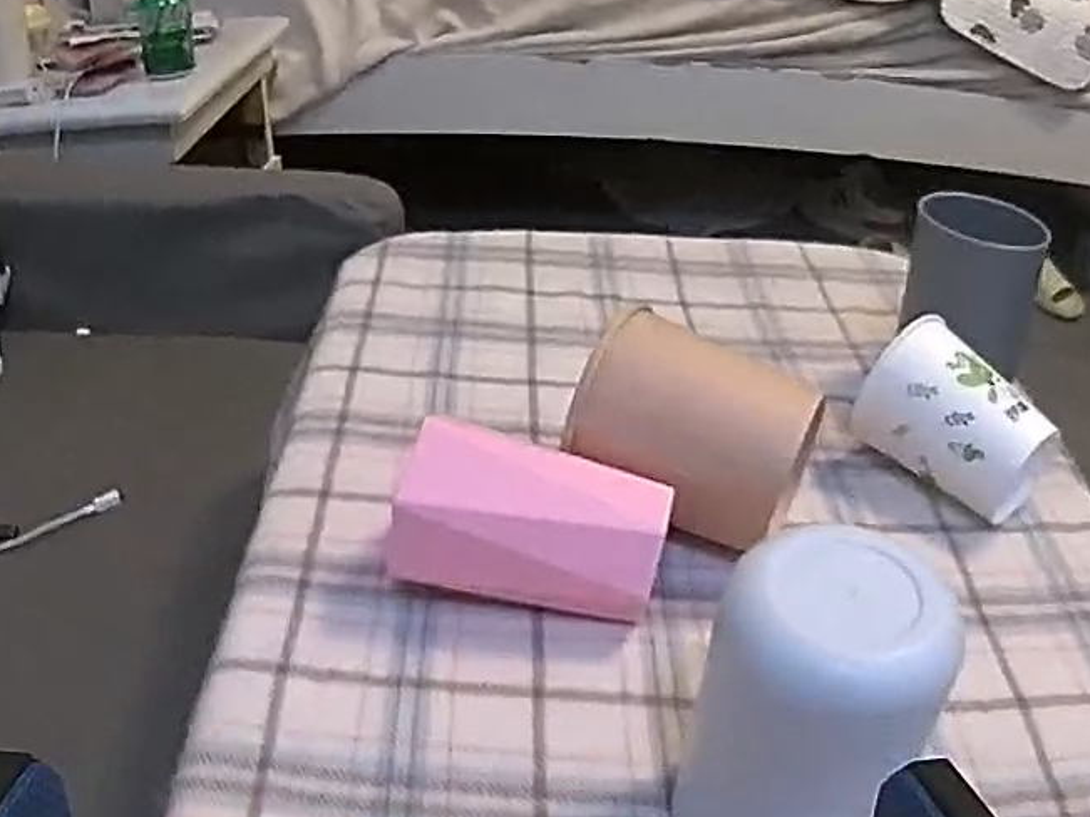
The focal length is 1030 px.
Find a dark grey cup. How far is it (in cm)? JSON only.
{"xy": [976, 277], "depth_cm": 44.9}
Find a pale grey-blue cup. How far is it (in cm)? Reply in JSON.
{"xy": [817, 712], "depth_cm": 24.2}
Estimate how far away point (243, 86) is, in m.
1.334
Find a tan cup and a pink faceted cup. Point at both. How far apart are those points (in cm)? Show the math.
Tan cup: pixel (695, 427), depth ≈ 38.4 cm
Pink faceted cup: pixel (523, 518), depth ≈ 36.5 cm
Gap across the image ≈ 7.4 cm
Depth gap = 38.4 - 36.5 = 1.9 cm
Straight-line distance = √(gap across the image² + depth gap²) = √(7.4² + 1.9²) = 7.6 cm
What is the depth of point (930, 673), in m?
0.240
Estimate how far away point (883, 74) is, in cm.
148.1
